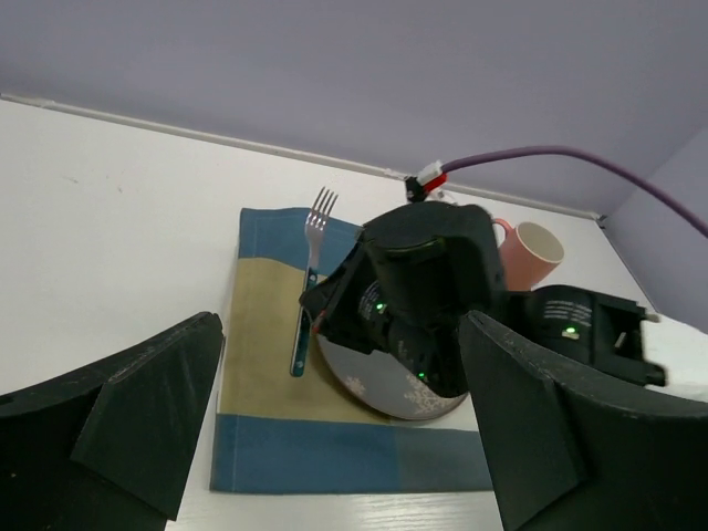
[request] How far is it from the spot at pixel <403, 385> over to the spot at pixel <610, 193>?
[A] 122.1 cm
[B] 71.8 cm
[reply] [B] 71.8 cm
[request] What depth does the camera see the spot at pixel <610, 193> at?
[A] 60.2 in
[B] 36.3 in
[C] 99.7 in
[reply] [B] 36.3 in
